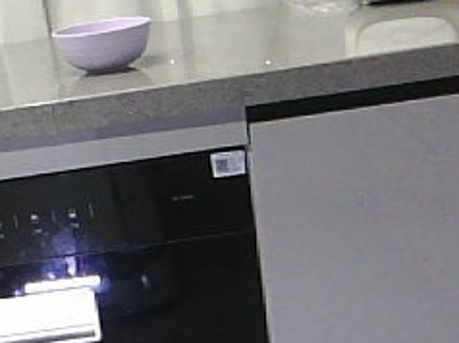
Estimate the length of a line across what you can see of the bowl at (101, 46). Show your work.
Real size ≈ 11.9 cm
Opposite edges: (60, 53), (148, 39)
Size in the image = √((148 - 60)² + (53 - 39)²) = 89 px
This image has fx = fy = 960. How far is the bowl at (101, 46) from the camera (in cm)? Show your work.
Depth = focal length · real size / size in the image = 960 · 11.9 / 89 = 128.4 cm
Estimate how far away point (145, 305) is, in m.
1.231
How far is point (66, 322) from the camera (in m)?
1.231
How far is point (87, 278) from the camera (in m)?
1.213
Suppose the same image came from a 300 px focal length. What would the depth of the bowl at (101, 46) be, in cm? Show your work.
Depth = focal length · real size / size in the image = 300 · 11.9 / 89 = 40.1 cm
